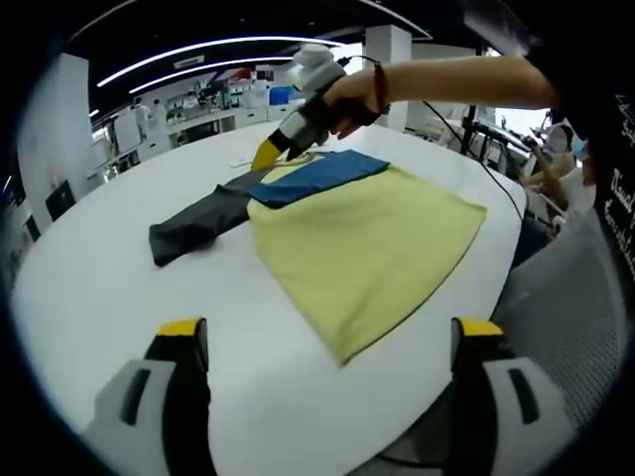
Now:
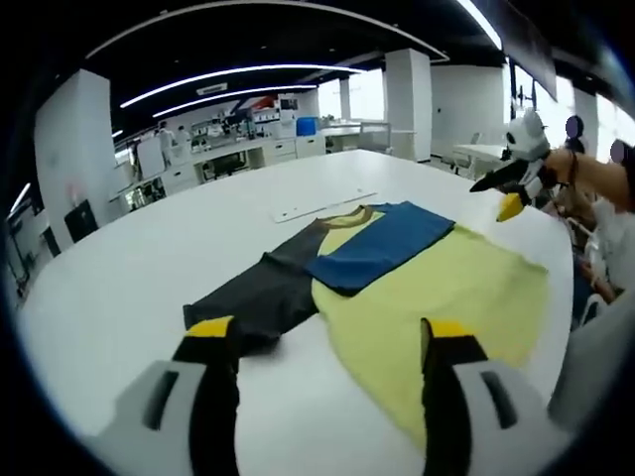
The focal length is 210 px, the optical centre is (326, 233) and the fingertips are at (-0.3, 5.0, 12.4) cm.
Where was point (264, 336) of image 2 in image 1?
[205, 229]
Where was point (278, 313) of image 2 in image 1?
[219, 218]
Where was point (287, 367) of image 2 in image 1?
[218, 256]
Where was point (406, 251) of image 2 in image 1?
[334, 180]
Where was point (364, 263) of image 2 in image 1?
[294, 187]
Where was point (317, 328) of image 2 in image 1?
[246, 229]
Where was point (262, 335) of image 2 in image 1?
[204, 228]
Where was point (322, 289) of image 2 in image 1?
[256, 204]
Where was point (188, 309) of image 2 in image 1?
[154, 229]
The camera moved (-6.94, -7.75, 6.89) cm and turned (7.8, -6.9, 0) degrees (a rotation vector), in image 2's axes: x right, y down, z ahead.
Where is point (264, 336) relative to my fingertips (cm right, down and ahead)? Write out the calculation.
Same point in image 1: (205, 229)
Lens distortion: too large to triangulate
Depth by eye: about 18.9 cm
Right of the camera: about -6.4 cm
Down from the camera: about 10.5 cm
From the fingertips = (right, down, depth) - fingertips = (-6.4, 10.5, 18.9) - (-0.3, 5.0, 12.4) = (-6.1, 5.5, 6.5) cm
Between the fingers? no
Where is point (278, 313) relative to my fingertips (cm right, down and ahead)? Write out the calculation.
Same point in image 1: (219, 218)
Lens distortion: too large to triangulate
Depth by eye: about 24.3 cm
Right of the camera: about -6.0 cm
Down from the camera: about 9.9 cm
From the fingertips = (right, down, depth) - fingertips = (-6.0, 9.9, 24.3) - (-0.3, 5.0, 12.4) = (-5.7, 4.9, 11.9) cm
Between the fingers? no
